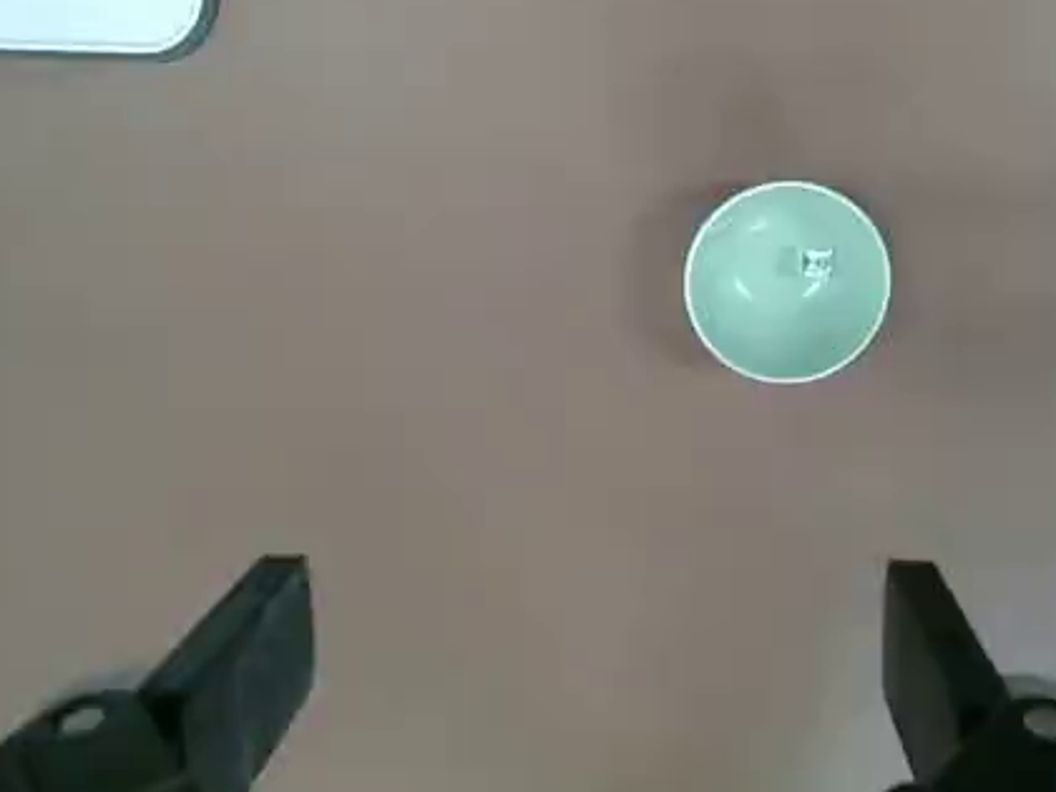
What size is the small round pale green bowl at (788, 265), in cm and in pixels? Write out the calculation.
Real size ≈ 12.4 cm
Opposite edges: (685, 282), (891, 282)
Size in pixels = 891 − 685 = 206 px
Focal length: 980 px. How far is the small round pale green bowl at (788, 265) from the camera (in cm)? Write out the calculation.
Depth = focal length × real size / size in pixels = 980 × 12.4 / 206 = 59.0 cm
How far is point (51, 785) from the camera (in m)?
0.086
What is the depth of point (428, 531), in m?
0.659
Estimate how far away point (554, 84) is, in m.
0.608
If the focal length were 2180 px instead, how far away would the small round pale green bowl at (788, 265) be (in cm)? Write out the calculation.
Depth = focal length × real size / size in pixels = 2180 × 12.4 / 206 = 131.2 cm
